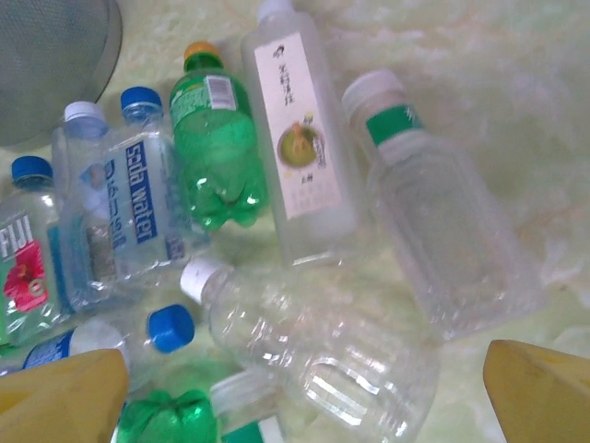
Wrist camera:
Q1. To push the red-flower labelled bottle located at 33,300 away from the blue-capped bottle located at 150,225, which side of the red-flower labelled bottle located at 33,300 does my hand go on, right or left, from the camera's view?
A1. right

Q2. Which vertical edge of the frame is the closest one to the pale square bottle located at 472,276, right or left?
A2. right

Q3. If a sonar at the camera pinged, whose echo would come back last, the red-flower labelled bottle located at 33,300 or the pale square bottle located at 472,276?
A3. the red-flower labelled bottle

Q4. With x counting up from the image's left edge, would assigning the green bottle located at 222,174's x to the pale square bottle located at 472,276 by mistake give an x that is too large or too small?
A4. too small

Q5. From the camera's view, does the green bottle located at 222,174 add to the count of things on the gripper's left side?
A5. yes

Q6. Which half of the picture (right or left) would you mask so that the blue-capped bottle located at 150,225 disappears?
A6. left

